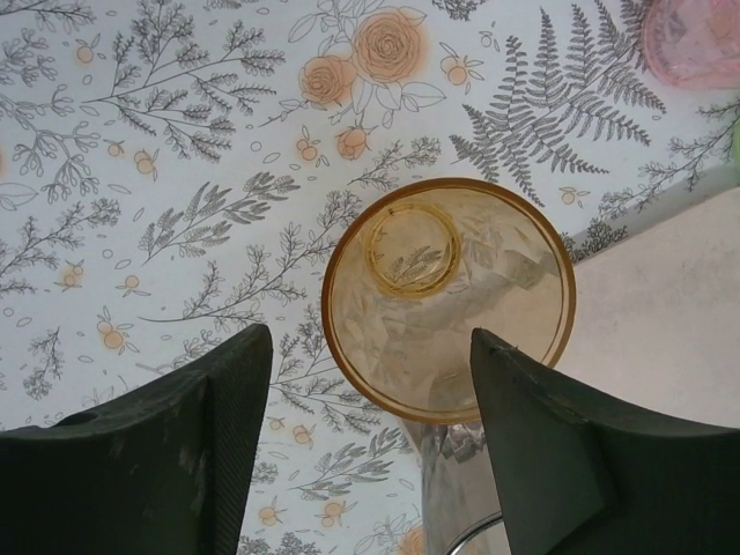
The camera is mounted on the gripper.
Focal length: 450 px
Along the gripper's pointing direction, the flowery table cover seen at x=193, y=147 lies ahead of the fingertips by one hundred fifty-three millimetres.
The left/right gap between the gripper fingers and the flowery table cover measures one hundred seven millimetres to the left.
